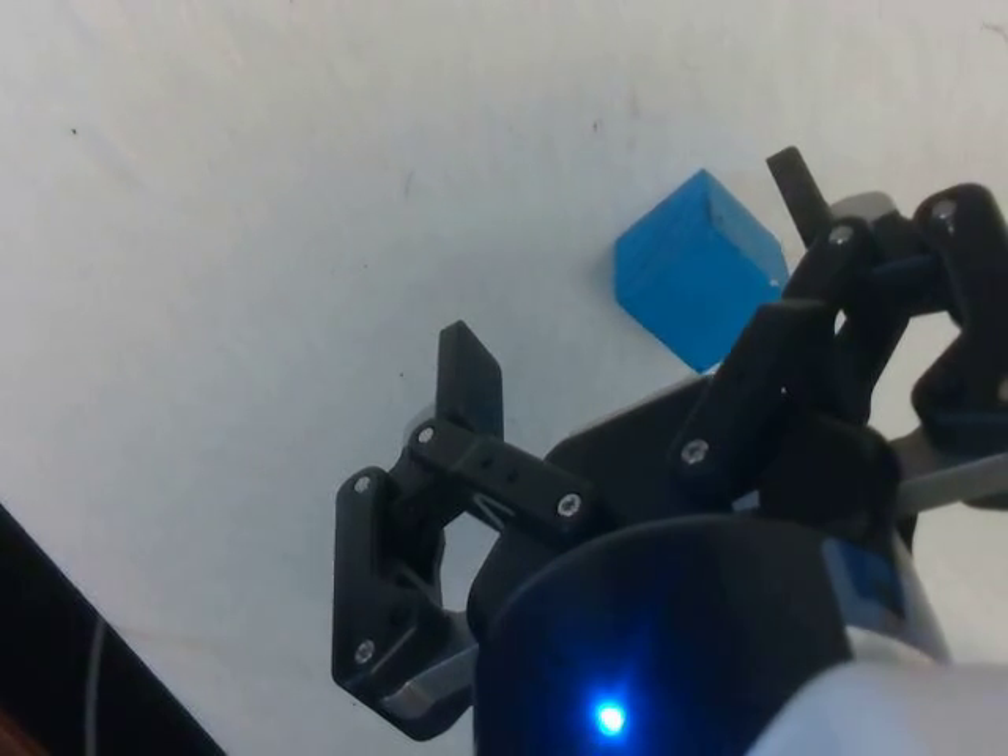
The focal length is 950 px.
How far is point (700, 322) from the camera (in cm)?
36.7
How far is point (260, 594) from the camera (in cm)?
57.7
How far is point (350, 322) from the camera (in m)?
0.445
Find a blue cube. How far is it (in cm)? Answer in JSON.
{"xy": [698, 263], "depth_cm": 35.1}
